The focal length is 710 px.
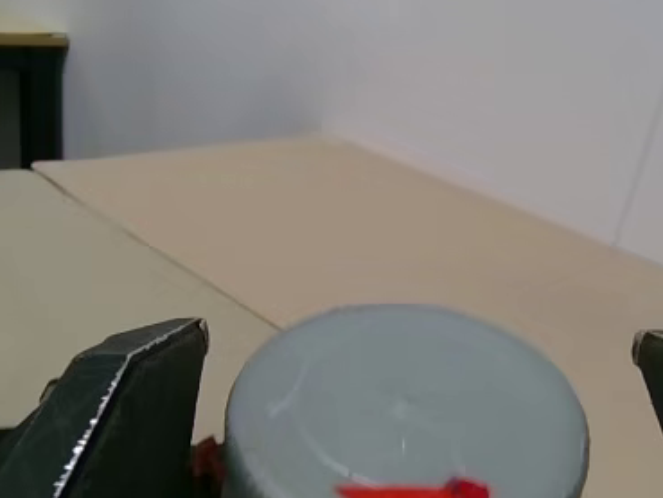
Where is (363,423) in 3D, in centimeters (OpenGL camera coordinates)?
(0.4, -1.9, -7.7)

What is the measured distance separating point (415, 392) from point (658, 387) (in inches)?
1.32

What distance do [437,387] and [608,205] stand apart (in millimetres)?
675

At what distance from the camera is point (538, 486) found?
7.6cm

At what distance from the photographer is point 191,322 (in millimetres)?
87

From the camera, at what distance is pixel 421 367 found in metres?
0.086

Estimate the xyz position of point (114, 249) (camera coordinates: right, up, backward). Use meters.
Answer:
(-0.158, 0.000, -0.524)

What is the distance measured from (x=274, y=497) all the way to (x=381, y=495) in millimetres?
11

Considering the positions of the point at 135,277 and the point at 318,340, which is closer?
the point at 318,340

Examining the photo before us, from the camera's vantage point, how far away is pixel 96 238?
21.12 inches

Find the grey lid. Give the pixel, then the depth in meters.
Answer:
[406,426], 0.077 meters

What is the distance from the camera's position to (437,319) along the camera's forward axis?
96 millimetres

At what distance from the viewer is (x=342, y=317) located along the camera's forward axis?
9.5 centimetres

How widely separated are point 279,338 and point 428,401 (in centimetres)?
2.2

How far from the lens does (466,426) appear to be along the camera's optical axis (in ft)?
0.258

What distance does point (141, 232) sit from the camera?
55.8 cm
